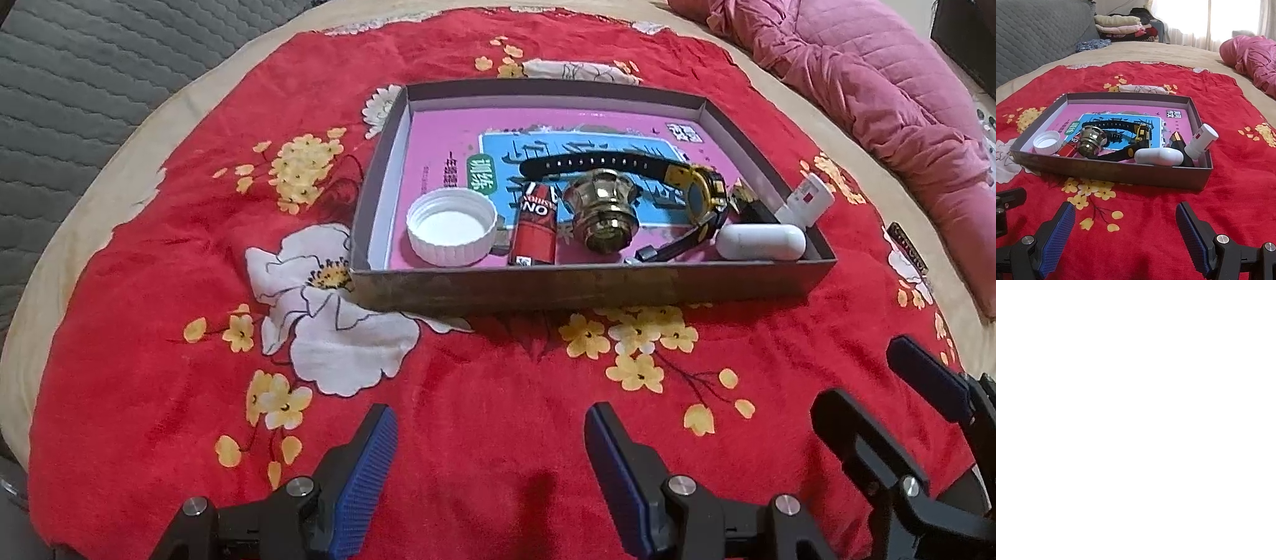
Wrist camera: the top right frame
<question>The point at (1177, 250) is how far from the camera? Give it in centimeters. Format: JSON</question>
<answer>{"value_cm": 15.0}</answer>
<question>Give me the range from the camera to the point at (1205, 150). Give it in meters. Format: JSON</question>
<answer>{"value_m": 0.221}</answer>
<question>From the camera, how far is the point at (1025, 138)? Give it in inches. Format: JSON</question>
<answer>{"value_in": 10.7}</answer>
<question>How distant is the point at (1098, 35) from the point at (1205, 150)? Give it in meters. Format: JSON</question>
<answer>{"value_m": 1.999}</answer>
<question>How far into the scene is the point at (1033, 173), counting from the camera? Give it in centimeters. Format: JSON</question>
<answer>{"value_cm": 23.3}</answer>
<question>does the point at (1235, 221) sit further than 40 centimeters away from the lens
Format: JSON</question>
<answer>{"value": false}</answer>
